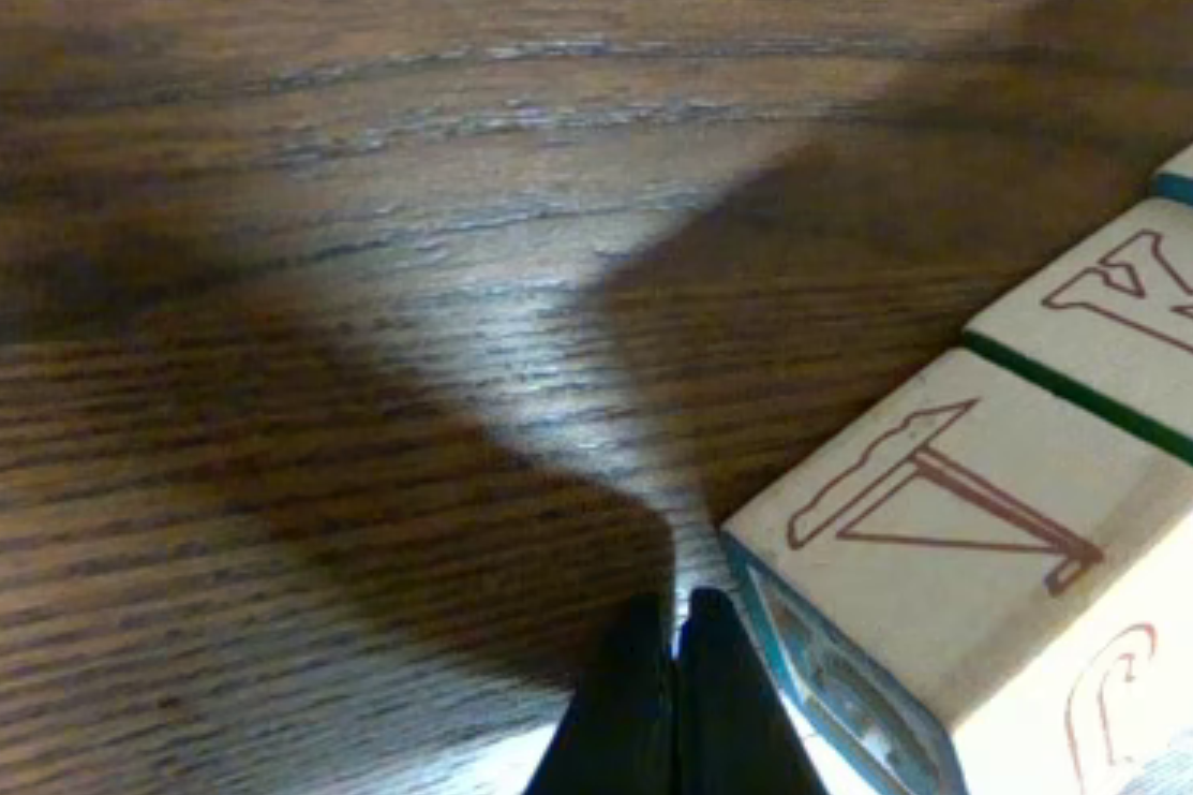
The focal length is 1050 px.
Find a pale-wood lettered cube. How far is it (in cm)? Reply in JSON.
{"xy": [985, 590], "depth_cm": 8.1}
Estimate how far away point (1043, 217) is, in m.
0.109
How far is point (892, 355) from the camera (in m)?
0.104
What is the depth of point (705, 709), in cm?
7.1
